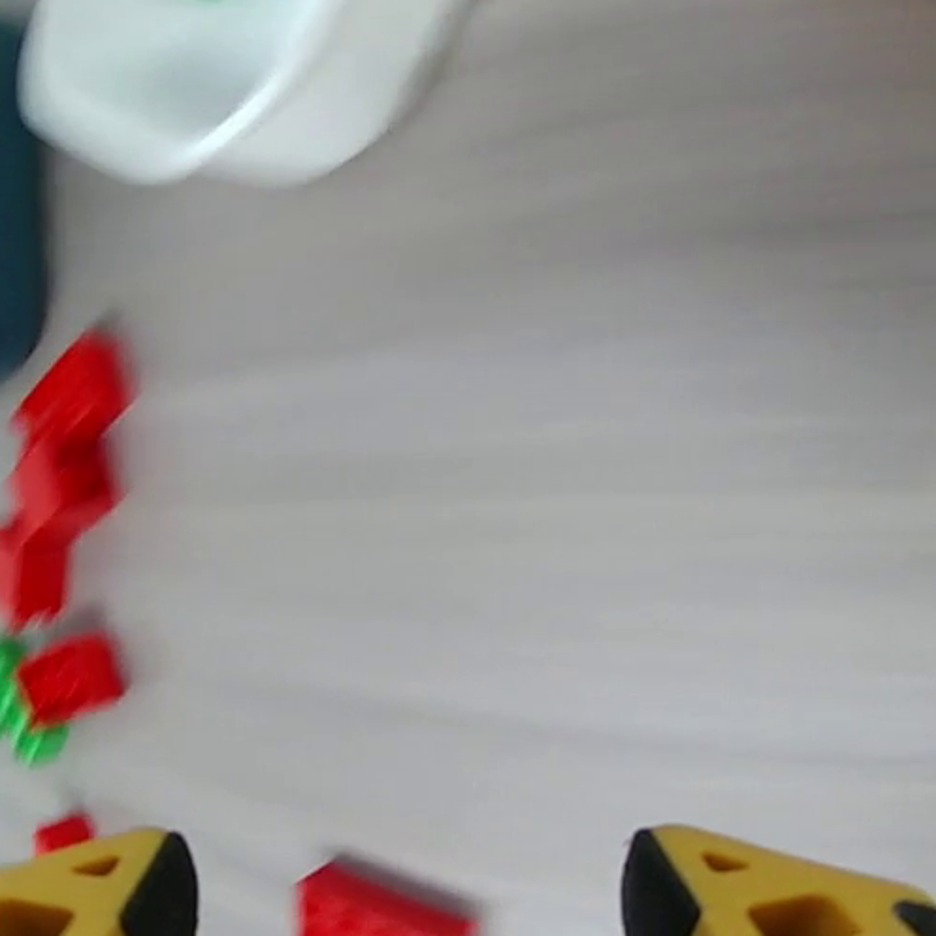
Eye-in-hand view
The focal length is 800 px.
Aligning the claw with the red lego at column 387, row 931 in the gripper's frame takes 14 mm left and 153 mm down.
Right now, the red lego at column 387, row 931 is 173 mm from the gripper tips.
